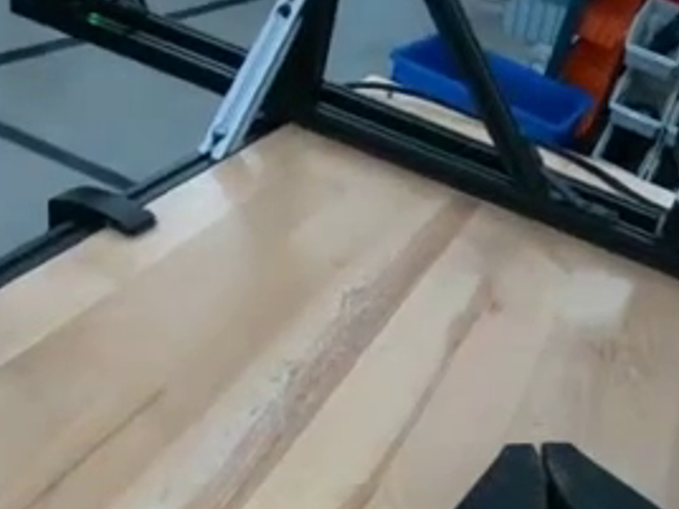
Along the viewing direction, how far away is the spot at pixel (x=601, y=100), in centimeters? 251.4
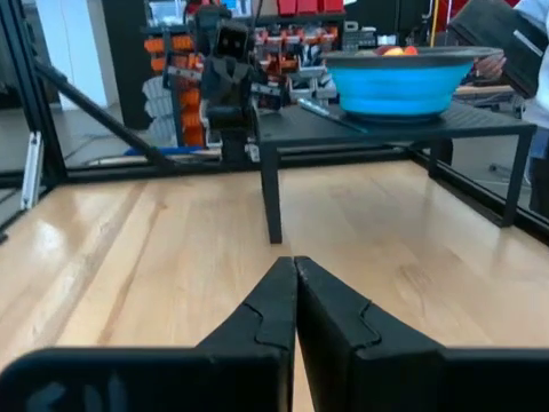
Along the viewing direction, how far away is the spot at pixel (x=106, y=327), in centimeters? 34.5
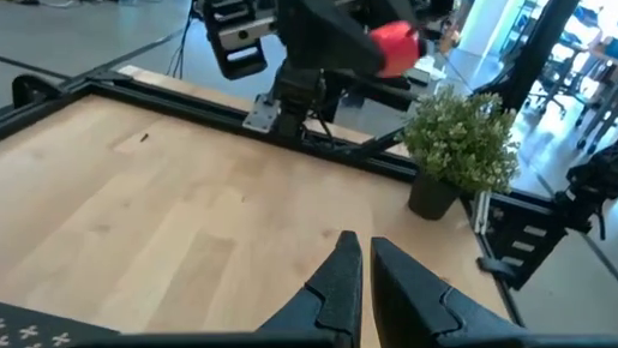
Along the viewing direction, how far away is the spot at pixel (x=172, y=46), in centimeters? 376.0
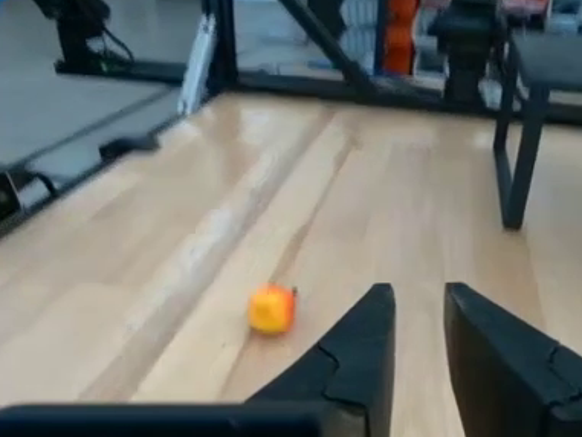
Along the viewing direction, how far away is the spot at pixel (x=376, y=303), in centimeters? 9.1
